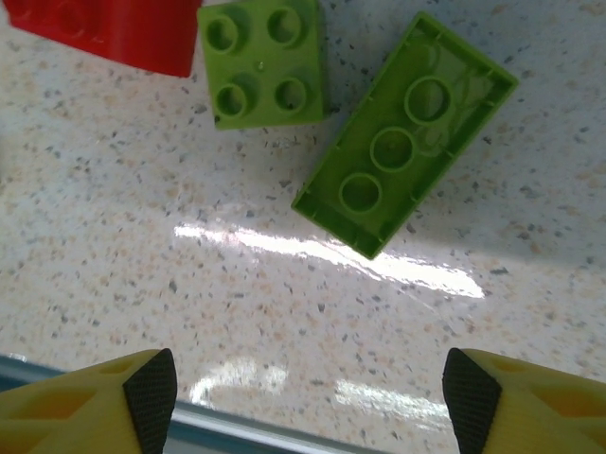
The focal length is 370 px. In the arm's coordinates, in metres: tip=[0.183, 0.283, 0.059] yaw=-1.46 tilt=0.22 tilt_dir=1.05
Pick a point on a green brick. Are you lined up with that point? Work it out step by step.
Green brick: at (438, 90)
Where the gripper would land: (332, 281)
Gap right in the image ~ 0.030 m
Gap up in the image ~ 0.066 m
Image right, in the arm's axes = (cos(yaw), sin(yaw)) = (cos(-1.46), sin(-1.46)) = (0.111, -0.994)
Image up, in the arm's axes = (-sin(yaw), cos(yaw)) = (0.994, 0.111)
Move = gap right * image right + gap up * image up = 0.030 * (0.111, -0.994) + 0.066 * (0.994, 0.111) = (0.069, -0.022) m
New position = tip + move = (0.183, 0.283) + (0.069, -0.022) = (0.252, 0.261) m
Length of the move = sqrt(0.069**2 + (-0.022)**2) = 0.072 m
Lined up (within 0.02 m)? 0.072 >= 0.02, so no
